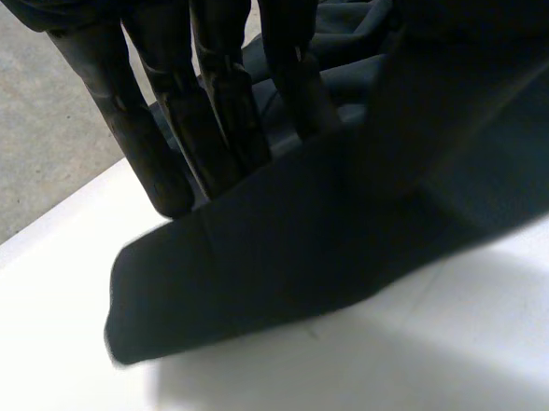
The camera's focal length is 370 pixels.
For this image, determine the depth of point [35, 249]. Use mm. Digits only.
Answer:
352
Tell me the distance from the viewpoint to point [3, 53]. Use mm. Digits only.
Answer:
468
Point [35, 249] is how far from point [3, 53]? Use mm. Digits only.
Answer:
287
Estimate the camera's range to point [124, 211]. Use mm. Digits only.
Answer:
316
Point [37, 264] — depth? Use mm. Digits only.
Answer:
307
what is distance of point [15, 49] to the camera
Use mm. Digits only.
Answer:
475
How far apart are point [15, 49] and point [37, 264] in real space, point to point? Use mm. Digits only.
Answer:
330
